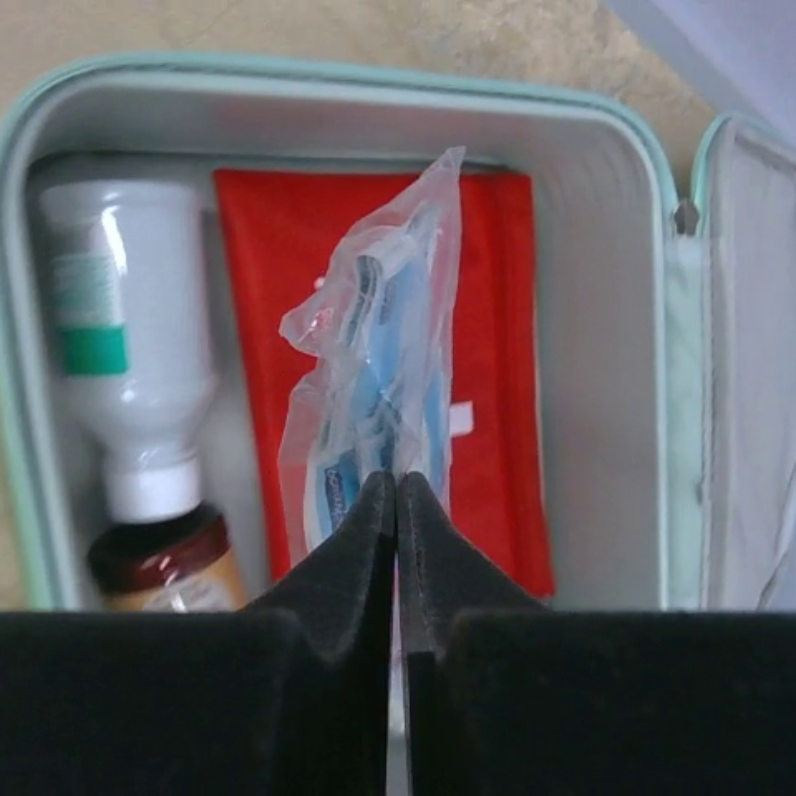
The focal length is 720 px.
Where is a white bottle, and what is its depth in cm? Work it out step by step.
Location: (128, 307)
Endpoints: (115, 180), (148, 522)
Span in pixels = sqrt((148 - 115)^2 + (522 - 180)^2) = 344 px
Actual span: about 10.0 cm
Depth = focal length * actual span / span in pixels = 720 * 10.0 / 344 = 20.9 cm
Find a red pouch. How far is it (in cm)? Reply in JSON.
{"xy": [289, 214], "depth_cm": 25.2}
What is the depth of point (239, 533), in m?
0.270
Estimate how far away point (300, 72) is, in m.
0.188
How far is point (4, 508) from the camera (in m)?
0.236
